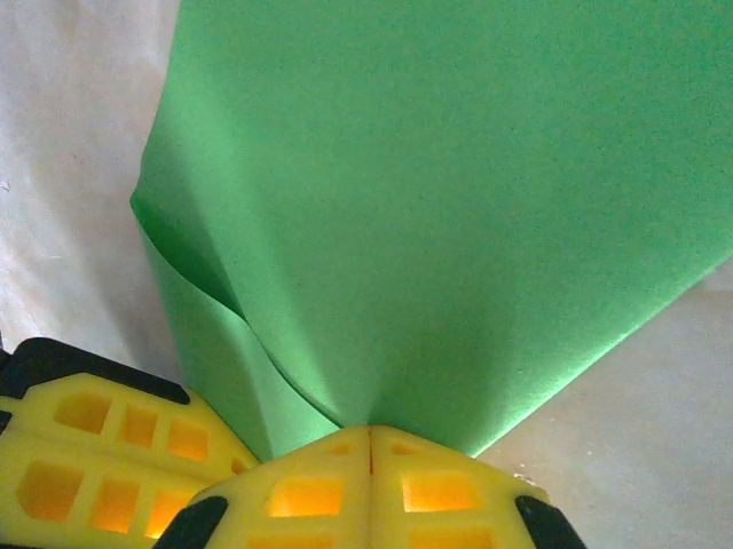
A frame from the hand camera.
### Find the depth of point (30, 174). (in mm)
Approx. 139 millimetres

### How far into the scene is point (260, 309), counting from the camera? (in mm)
Approx. 101 millimetres

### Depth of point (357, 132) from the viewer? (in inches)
Approx. 3.0 inches

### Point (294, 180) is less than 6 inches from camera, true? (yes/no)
Yes

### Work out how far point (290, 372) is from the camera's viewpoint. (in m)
Approx. 0.101 metres

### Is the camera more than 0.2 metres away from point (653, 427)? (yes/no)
No

